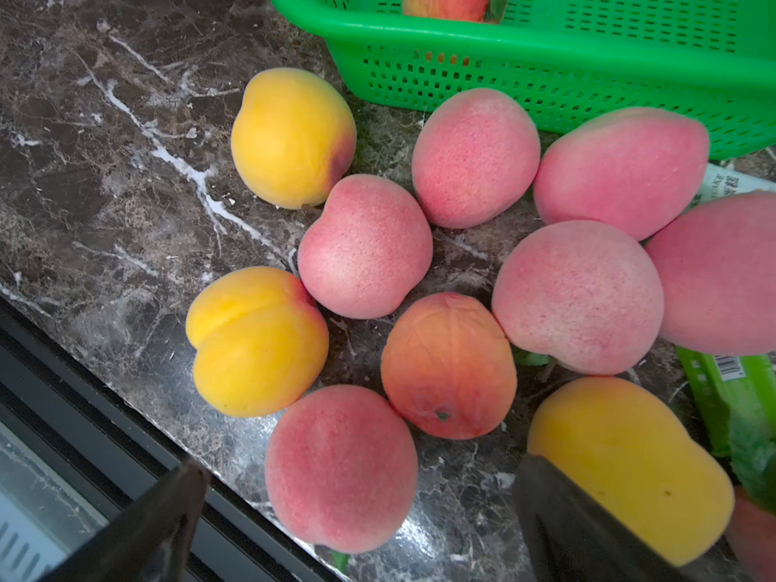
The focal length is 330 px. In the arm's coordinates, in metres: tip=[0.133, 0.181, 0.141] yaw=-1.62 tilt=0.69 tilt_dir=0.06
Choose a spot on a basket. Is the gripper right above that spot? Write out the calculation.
Basket: pixel (724, 61)
Where the gripper would land: (377, 430)
Offset right in the picture ~ 0.158 m
Offset up in the picture ~ 0.154 m
Picture right, in the arm's axes = (cos(yaw), sin(yaw)) = (cos(-1.62), sin(-1.62)) = (-0.049, -0.999)
Picture up, in the arm's axes = (-sin(yaw), cos(yaw)) = (0.999, -0.049)
Move = offset right * picture right + offset up * picture up = 0.158 * (-0.049, -0.999) + 0.154 * (0.999, -0.049) = (0.146, -0.165) m
Goal = tip + move = (0.133, 0.181) + (0.146, -0.165) = (0.279, 0.016) m
Distance to move = sqrt(0.146**2 + (-0.165)**2) = 0.220 m
Lined up (within 0.02 m)? 0.220 >= 0.02, so no
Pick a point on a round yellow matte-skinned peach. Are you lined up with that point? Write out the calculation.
Round yellow matte-skinned peach: pixel (255, 324)
Where the gripper would land: (377, 430)
Offset right in the picture ~ -0.062 m
Offset up in the picture ~ 0.049 m
Picture right, in the arm's axes = (cos(yaw), sin(yaw)) = (cos(-1.62), sin(-1.62)) = (-0.049, -0.999)
Picture up, in the arm's axes = (-sin(yaw), cos(yaw)) = (0.999, -0.049)
Move = offset right * picture right + offset up * picture up = -0.062 * (-0.049, -0.999) + 0.049 * (0.999, -0.049) = (0.052, 0.060) m
Goal = tip + move = (0.133, 0.181) + (0.052, 0.060) = (0.185, 0.241) m
Distance to move = sqrt(0.052**2 + 0.060**2) = 0.079 m
Lined up (within 0.02 m)? 0.079 >= 0.02, so no
